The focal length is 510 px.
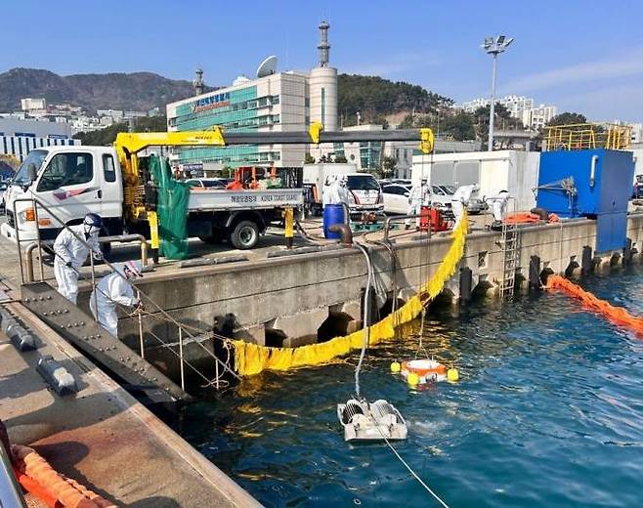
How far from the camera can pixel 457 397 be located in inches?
349

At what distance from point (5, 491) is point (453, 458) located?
20.2 ft

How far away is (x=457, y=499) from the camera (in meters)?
6.09

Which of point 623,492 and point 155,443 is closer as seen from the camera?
point 155,443

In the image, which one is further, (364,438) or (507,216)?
(507,216)

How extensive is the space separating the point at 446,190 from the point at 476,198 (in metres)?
1.60

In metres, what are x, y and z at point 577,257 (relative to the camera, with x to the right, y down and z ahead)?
(9.86, 0.13, 19.88)

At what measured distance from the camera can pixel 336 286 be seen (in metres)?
12.0

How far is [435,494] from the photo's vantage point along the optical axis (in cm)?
614

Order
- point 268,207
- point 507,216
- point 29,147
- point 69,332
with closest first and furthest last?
1. point 69,332
2. point 268,207
3. point 507,216
4. point 29,147

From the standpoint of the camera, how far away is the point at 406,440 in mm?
7309

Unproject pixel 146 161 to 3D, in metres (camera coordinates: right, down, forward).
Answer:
(-4.18, -2.20, 12.28)

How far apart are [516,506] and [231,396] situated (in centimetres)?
482

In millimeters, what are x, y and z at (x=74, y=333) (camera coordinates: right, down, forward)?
(-3239, 1045, 6758)

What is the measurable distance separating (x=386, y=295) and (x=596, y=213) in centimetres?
1172

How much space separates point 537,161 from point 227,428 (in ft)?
73.8

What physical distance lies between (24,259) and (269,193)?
225 inches

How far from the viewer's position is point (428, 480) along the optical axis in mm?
6434

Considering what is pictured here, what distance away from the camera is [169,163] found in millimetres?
11969

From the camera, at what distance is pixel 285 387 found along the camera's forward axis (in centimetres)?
919

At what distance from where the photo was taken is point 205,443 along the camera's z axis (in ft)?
24.3

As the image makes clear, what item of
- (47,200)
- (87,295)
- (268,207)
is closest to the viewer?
(87,295)
